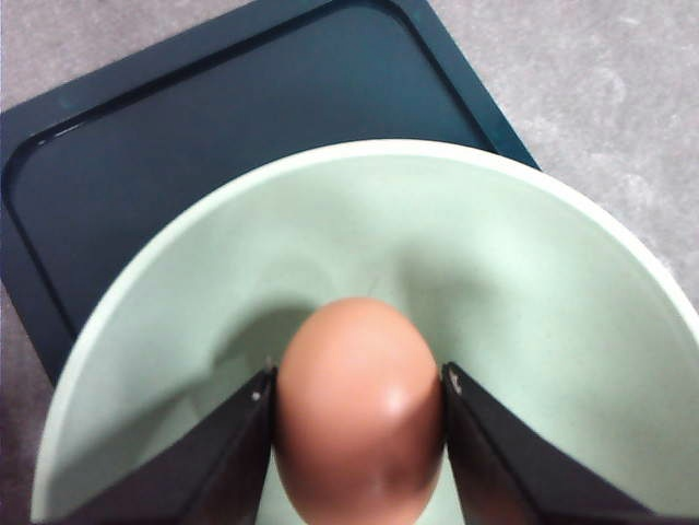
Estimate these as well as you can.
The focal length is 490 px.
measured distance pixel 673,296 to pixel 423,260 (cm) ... 5.8
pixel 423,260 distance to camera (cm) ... 13.5
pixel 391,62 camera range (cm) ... 17.7
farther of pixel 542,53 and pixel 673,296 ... pixel 542,53
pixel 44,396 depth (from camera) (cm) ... 14.6
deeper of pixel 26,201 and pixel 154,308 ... pixel 26,201
